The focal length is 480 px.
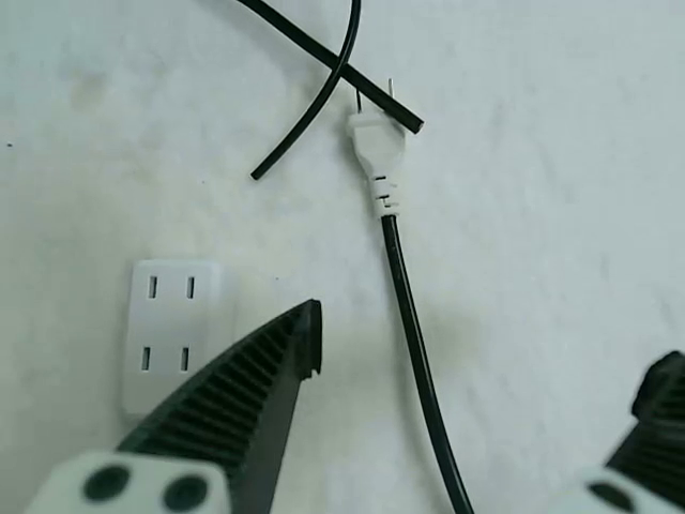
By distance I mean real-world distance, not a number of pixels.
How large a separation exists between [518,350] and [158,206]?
13.9 cm

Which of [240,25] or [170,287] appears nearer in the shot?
[170,287]

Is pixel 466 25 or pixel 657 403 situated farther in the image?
pixel 466 25

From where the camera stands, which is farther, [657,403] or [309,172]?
[309,172]

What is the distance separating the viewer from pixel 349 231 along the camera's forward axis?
17.7cm

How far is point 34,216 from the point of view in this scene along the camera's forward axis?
18.5 cm

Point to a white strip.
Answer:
[172, 332]

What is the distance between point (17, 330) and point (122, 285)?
0.130 ft

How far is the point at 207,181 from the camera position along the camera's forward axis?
0.608 feet

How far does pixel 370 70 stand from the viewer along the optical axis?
0.195 m

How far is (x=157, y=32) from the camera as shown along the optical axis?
0.673 ft

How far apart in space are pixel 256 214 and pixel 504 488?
0.408ft

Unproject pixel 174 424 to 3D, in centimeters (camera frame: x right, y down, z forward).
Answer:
(-2.9, 3.1, 8.8)

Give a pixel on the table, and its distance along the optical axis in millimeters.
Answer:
[556,161], 182 millimeters

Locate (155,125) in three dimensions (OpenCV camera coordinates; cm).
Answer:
(-7.2, -4.9, 19.3)

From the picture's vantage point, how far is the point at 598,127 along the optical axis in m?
0.185

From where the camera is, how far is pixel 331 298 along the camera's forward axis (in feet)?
0.562

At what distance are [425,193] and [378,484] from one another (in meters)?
0.101

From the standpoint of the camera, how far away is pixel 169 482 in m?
0.072
